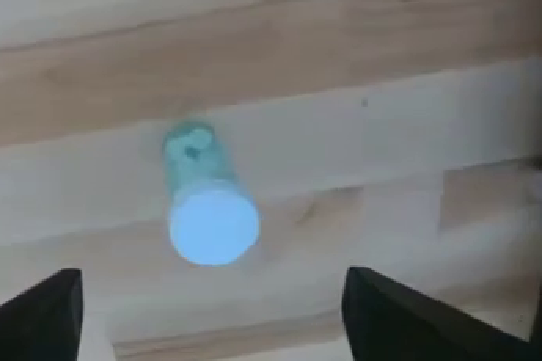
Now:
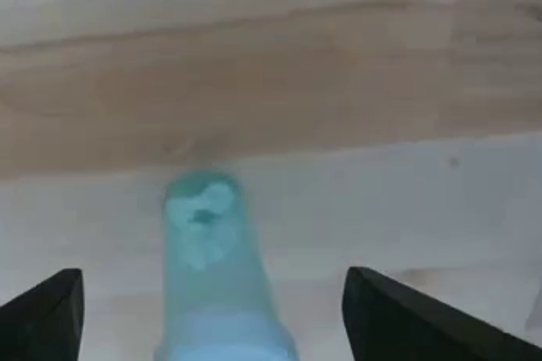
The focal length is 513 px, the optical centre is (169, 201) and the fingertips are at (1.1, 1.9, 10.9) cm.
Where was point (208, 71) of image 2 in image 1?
[186, 49]
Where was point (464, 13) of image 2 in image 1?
out of view
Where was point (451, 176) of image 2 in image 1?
[361, 114]
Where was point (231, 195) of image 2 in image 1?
[209, 135]
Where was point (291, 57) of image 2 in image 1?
[239, 36]
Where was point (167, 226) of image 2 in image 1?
[167, 161]
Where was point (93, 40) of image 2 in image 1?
[108, 33]
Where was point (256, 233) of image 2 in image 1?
[231, 160]
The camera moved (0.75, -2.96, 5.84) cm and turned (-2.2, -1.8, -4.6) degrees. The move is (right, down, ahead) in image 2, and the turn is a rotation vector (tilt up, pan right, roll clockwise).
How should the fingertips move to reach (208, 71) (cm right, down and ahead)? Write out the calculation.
Match in image 1: (186, 49)
Lens distortion: small
Without the rotation = (186, 49) rotated by (2.2, 1.8, 4.6) degrees = (216, 30)
Disparity in y = 30 - 71 = -41 px
Pixels from centre = 30 - 201 = -171 px
Depth = (focal length · move down - pixels from centre · move ahead) / disparity = (513 · (-2.96) - (-171) · 5.84) / (-41) = (-1518.48 - (-998.64)) / (-41) = -519.84 / (-41) = 12.7 cm
Right of the camera = (x - centre x) · depth / focal length = (208 - 169) · 12.7 / 513 = 1.0 cm
Down from the camera = (y - centre y) · depth / focal length = (71 - 201) · 12.7 / 513 = -3.2 cm
From the fingertips = (right, down, depth) - fingertips = (1.0, -3.2, 12.7) - (1.1, 1.9, 10.9) = (-0.1, -5.1, 1.8) cm
Is that point where the fingertips would close? no
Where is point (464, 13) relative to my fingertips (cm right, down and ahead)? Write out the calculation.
Match in image 1: out of view, so can't triangulate
Estimated depth ≈ 12.0 cm
Right of the camera = (x - centre x) · depth / focal length = (464 - 169) · 12.0 / 513 = 6.9 cm
Down from the camera = (y - centre y) · depth / focal length = (13 - 201) · 12.0 / 513 = -4.4 cm
From the fingertips = (right, down, depth) - fingertips = (6.9, -4.4, 12.0) - (1.1, 1.9, 10.9) = (5.8, -6.3, 1.1) cm
Is that point where the fingertips would close? no
